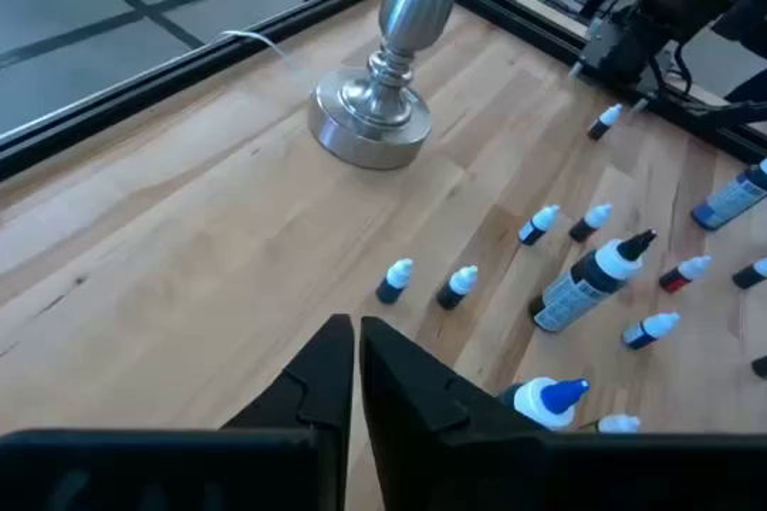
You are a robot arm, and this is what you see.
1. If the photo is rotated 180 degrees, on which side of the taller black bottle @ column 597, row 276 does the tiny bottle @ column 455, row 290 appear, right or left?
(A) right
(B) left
(A) right
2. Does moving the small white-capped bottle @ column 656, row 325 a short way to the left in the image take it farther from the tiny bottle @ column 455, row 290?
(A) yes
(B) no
(B) no
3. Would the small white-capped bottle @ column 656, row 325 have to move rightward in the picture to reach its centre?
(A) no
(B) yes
(A) no
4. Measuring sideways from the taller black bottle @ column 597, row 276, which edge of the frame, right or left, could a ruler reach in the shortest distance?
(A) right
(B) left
(A) right
